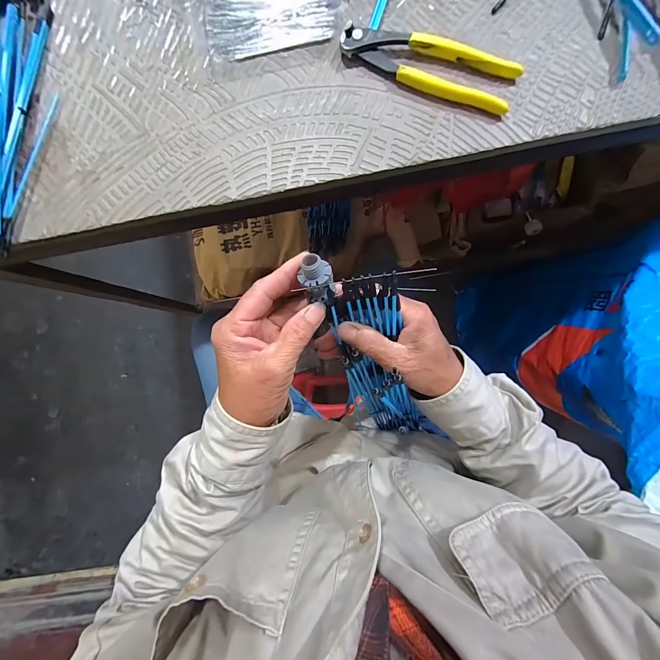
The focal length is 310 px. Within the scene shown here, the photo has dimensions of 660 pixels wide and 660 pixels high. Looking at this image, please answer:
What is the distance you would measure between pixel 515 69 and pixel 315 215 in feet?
1.764

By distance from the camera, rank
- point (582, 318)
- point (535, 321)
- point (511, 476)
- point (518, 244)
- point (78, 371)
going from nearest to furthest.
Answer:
point (511, 476) → point (582, 318) → point (535, 321) → point (518, 244) → point (78, 371)

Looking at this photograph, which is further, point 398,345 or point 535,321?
point 535,321

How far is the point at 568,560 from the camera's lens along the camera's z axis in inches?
6.33

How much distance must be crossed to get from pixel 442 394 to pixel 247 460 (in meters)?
0.160

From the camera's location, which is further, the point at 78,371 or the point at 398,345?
the point at 78,371

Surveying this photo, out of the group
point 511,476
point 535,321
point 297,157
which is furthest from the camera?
point 535,321

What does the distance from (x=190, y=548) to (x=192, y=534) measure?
11 millimetres

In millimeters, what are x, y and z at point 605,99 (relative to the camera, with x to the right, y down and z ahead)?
(249, -208, 282)

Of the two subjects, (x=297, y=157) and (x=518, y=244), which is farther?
(x=518, y=244)

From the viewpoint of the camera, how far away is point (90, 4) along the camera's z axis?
0.323 m

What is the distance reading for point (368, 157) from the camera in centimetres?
29.6

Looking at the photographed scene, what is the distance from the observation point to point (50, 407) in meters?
1.049

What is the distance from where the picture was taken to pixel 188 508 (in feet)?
0.799

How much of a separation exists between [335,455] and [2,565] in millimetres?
1435

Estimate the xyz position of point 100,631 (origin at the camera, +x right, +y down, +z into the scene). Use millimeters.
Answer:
(-150, 197, 204)

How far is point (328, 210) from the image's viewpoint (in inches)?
30.23

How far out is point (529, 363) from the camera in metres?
0.634

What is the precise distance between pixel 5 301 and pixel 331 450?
1305mm

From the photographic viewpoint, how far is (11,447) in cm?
106.0

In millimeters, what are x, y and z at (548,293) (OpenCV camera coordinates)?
(465, -77, 663)

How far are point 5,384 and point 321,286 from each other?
4.609 feet

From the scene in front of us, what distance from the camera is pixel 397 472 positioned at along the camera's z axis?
10.79 inches
